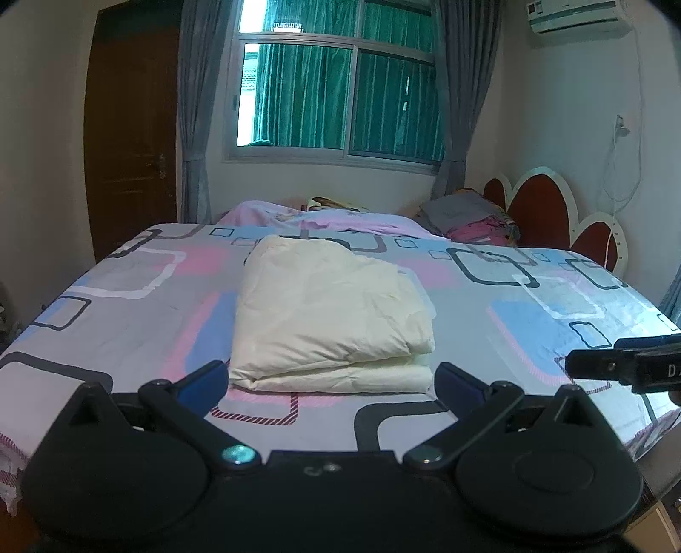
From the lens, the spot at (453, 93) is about 1801 mm away.
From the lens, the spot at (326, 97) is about 1895 mm away.
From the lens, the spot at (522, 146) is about 1766 mm away.
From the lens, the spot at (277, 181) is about 2042 mm away.
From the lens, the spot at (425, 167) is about 2144 mm away.
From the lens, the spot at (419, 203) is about 2251 mm away.
